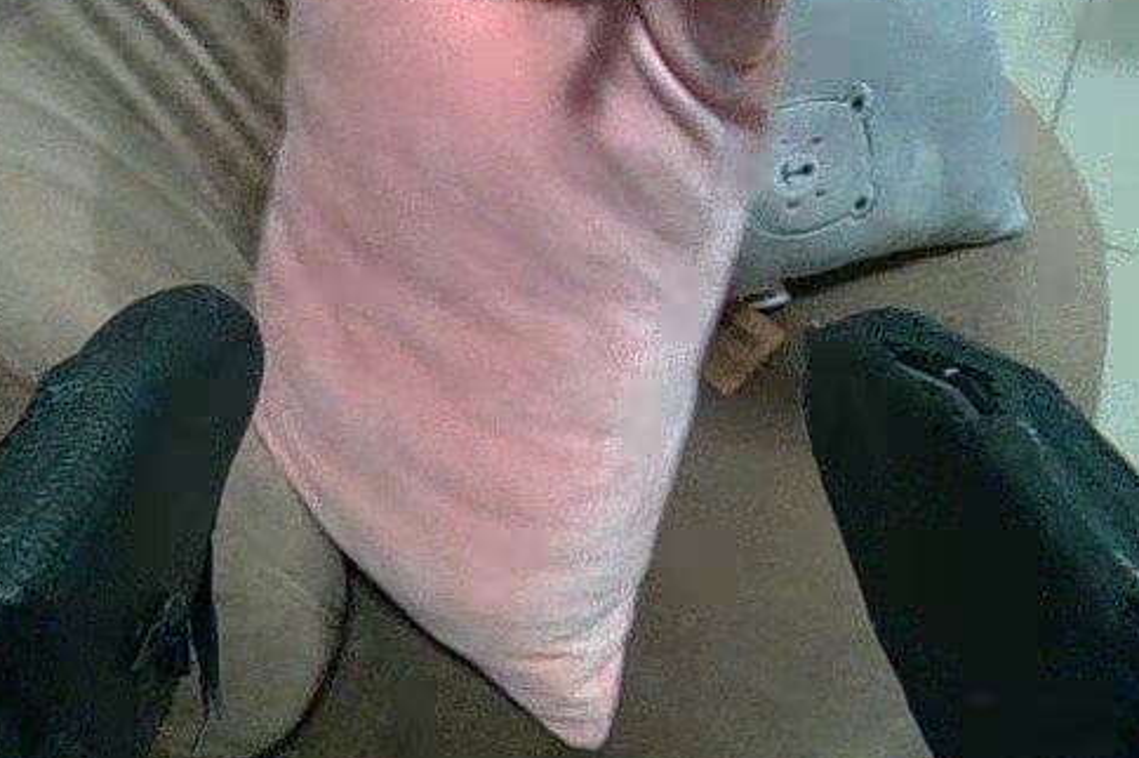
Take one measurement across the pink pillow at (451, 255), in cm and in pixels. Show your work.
Real size ≈ 21.5 cm
Edges: (268, 210), (713, 321)
Size in the image = √((713 − 268)² + (321 − 210)²) = 459 px
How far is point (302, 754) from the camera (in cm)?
49.0
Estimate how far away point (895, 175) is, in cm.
52.0
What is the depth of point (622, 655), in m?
0.473
